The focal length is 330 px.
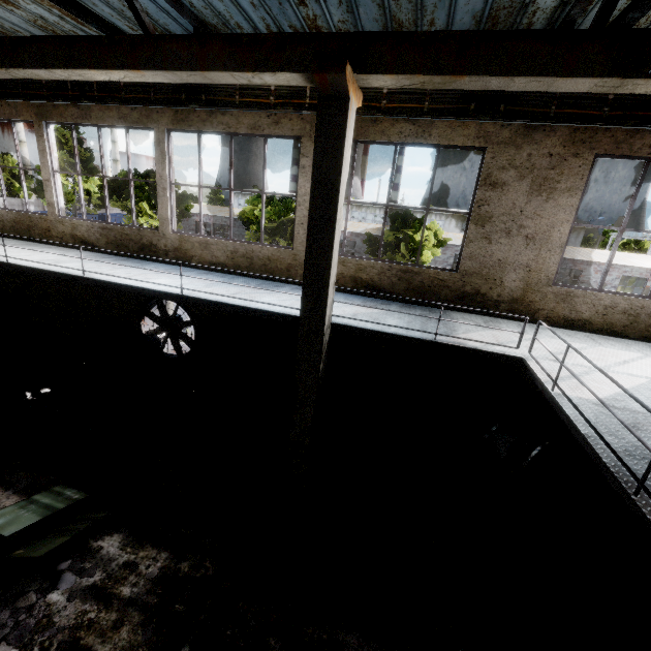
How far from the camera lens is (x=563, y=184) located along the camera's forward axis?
6752mm

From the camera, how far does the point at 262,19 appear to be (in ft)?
21.8

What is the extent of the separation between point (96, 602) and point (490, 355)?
7.41m

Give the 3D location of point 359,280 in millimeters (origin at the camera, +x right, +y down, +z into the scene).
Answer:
(833, -1141, 8395)

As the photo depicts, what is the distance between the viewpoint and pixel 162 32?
25.0ft

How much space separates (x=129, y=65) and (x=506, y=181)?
23.7 feet

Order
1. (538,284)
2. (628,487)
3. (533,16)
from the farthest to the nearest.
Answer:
(538,284) → (533,16) → (628,487)

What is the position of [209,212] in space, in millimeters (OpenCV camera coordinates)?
(-11720, -11337, 33062)

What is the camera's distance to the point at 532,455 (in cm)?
637

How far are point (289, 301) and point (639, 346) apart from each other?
732 cm

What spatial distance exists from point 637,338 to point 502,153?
16.2 feet

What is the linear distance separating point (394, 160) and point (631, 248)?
331 feet

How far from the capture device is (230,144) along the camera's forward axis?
8.31 meters

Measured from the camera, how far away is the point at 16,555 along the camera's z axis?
4967 millimetres

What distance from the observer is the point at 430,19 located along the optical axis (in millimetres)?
6061

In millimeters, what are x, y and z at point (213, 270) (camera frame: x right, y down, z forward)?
(-3210, -1573, 9389)

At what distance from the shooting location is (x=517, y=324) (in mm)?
7433

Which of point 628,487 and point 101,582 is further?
point 101,582

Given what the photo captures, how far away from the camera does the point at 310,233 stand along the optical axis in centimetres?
527

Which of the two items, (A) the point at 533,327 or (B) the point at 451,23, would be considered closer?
(B) the point at 451,23

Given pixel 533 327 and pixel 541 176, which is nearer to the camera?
pixel 541 176

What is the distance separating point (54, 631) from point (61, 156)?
3555 cm

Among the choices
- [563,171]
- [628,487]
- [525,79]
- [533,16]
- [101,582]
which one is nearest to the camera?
[628,487]
